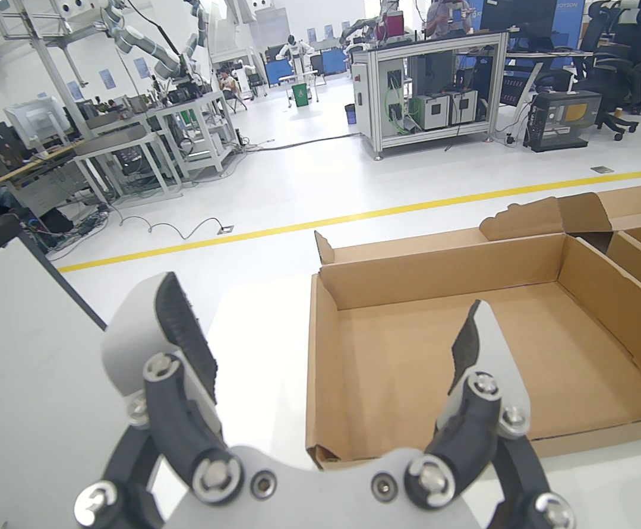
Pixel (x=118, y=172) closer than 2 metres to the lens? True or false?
False
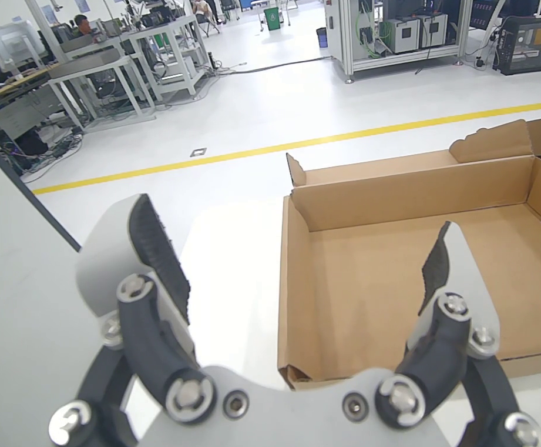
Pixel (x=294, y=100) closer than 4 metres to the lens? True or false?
True
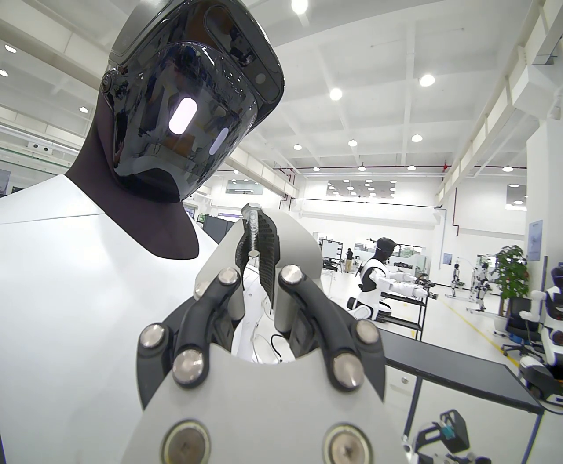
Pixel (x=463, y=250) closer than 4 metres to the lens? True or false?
False
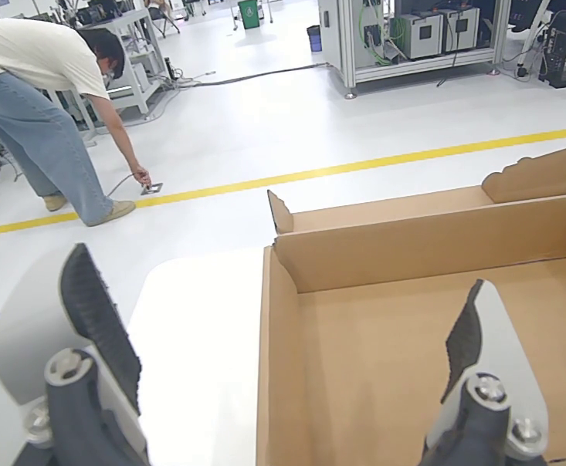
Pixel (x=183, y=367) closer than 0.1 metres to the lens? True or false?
False
